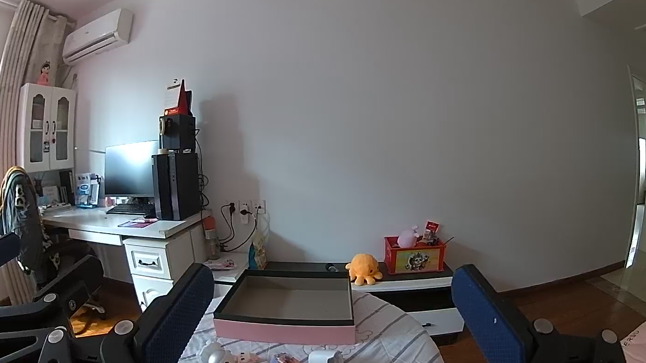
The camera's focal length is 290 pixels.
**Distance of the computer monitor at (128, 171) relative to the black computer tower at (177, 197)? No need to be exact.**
57 cm.

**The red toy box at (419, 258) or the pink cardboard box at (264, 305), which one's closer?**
The pink cardboard box.

